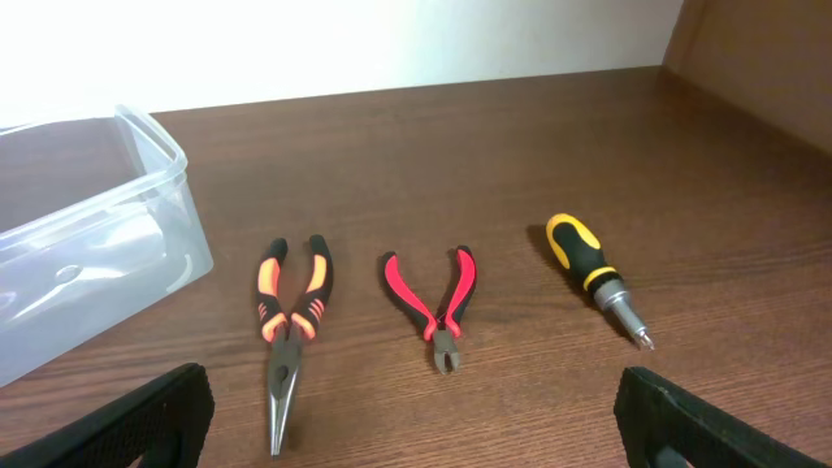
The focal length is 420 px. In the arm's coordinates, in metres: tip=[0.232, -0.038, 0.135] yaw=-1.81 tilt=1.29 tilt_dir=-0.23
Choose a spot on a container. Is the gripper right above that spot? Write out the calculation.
Container: at (105, 247)
Where the gripper would land: below the picture
Error right in the picture: about -0.187 m
Error up in the picture: about 0.134 m
Picture right, in the arm's axes = (cos(yaw), sin(yaw)) = (cos(-1.81), sin(-1.81)) = (-0.237, -0.972)
Picture up, in the arm's axes = (-sin(yaw), cos(yaw)) = (0.972, -0.237)
Move = error right * picture right + error up * picture up = -0.187 * (-0.237, -0.972) + 0.134 * (0.972, -0.237) = (0.175, 0.150) m
Target = tip + move = (0.232, -0.038) + (0.175, 0.150) = (0.407, 0.112) m
Distance to move = sqrt(0.175^2 + 0.150^2) = 0.230 m
Lined up (within 0.02 m)? 0.230 >= 0.02, so no
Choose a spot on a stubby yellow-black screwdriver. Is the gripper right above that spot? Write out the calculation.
Stubby yellow-black screwdriver: at (573, 241)
Where the gripper would land: below the picture
Error right in the picture: about 0.116 m
Error up in the picture: about 0.187 m
Picture right, in the arm's axes = (cos(yaw), sin(yaw)) = (cos(-1.81), sin(-1.81)) = (-0.237, -0.972)
Picture up, in the arm's axes = (-sin(yaw), cos(yaw)) = (0.972, -0.237)
Move = error right * picture right + error up * picture up = 0.116 * (-0.237, -0.972) + 0.187 * (0.972, -0.237) = (0.154, -0.157) m
Target = tip + move = (0.232, -0.038) + (0.154, -0.157) = (0.386, -0.195) m
Distance to move = sqrt(0.154^2 + (-0.157)^2) = 0.220 m
Lined up (within 0.02 m)? 0.220 >= 0.02, so no
